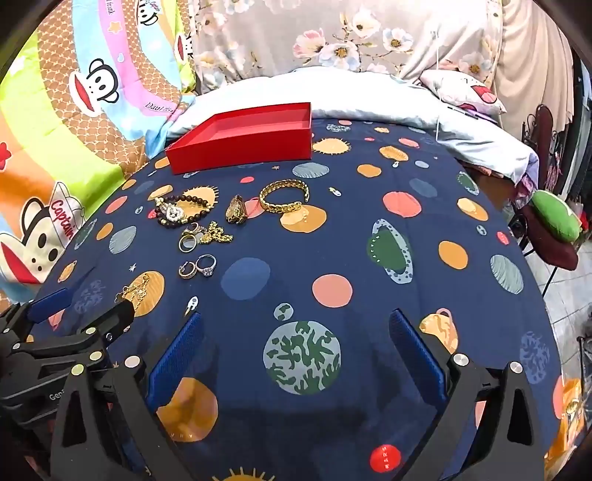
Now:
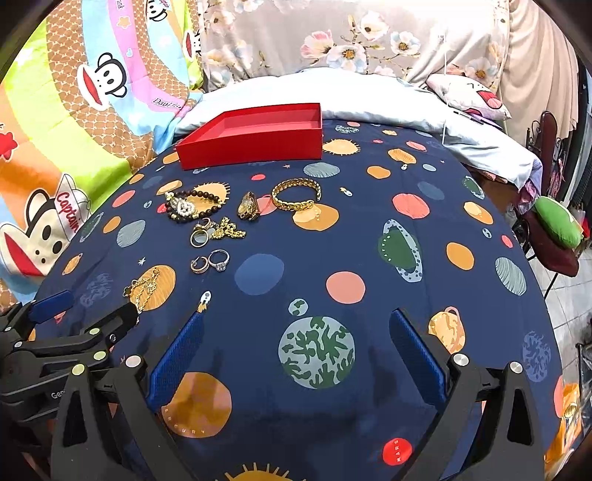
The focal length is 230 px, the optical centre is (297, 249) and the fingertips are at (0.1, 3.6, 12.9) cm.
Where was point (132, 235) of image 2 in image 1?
[123, 242]
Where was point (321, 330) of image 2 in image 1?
[306, 335]
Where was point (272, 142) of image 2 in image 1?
[262, 144]
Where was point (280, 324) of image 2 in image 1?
[265, 329]
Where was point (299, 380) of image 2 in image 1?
[284, 386]
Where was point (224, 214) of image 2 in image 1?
[212, 218]
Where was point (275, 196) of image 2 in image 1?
[263, 198]
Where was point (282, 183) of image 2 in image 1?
[271, 185]
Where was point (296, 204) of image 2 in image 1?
[284, 206]
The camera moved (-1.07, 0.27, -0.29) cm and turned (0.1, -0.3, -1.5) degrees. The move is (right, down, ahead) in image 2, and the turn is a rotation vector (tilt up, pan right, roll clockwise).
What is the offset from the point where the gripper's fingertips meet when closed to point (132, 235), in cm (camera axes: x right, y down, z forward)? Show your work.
In image 1: (123, 242)
Lens distortion: too large to triangulate
Depth ≈ 23.8 cm
Right of the camera ≈ -21.1 cm
Down from the camera ≈ -1.7 cm
Offset = (right, down, depth) - fingertips = (-21.1, -1.7, 23.8) - (0.1, 3.6, 12.9) = (-21.2, -5.3, 10.9) cm
If I closed now, would that point be between the fingertips? no
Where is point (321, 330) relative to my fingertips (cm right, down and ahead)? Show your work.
In image 1: (306, 335)
Lens distortion: small
Corrected for the turn = (306, 335) rotated by (-0.1, 0.3, 1.5) degrees = (305, 336)
Shift in x = 305 - 321 = -16 px
Pixels from centre = 305 - 297 = 8 px
Depth = (focal length · move right - pixels from centre · move ahead) / shift = (230 · (-1.07) - 8 · (-0.29)) / (-16) = (-246.1 - (-2.32)) / (-16) = -243.78 / (-16) = 15.2 cm
Right of the camera ≈ 1.7 cm
Down from the camera ≈ 5.7 cm
Offset = (right, down, depth) - fingertips = (1.7, 5.7, 15.2) - (0.1, 3.6, 12.9) = (1.6, 2.1, 2.3) cm
If I closed now, would that point be between the fingertips? no
